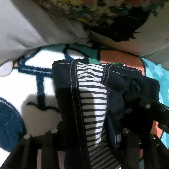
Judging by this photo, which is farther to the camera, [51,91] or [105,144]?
[51,91]

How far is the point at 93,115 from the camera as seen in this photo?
8.8 centimetres

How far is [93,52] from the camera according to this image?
0.184 meters

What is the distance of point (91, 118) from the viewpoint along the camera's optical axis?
86mm

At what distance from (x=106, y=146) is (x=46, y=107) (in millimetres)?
99

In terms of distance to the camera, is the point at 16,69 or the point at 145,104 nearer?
the point at 145,104

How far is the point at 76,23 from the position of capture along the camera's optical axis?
0.133 m

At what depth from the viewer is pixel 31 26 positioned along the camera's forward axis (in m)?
0.101

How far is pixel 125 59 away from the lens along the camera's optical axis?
20.4 centimetres

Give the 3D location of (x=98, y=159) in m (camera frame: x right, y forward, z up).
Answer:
(0.013, 0.075, -0.081)

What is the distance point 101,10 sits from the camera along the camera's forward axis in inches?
3.29

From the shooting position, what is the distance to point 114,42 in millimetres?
165

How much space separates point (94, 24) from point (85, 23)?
18mm

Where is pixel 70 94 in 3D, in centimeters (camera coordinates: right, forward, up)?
(-1.4, 9.1, -1.0)

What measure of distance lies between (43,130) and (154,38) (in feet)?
0.762

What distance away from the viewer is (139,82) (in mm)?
117

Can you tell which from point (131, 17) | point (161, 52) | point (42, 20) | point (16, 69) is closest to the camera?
point (131, 17)

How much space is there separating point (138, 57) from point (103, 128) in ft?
0.734

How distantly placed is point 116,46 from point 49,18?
5.77 inches

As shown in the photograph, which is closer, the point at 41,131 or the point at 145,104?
the point at 145,104

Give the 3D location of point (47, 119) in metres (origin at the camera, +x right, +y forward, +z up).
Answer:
(-0.056, 0.123, -0.051)

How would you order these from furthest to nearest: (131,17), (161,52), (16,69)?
(161,52) → (16,69) → (131,17)

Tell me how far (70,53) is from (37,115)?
125 mm
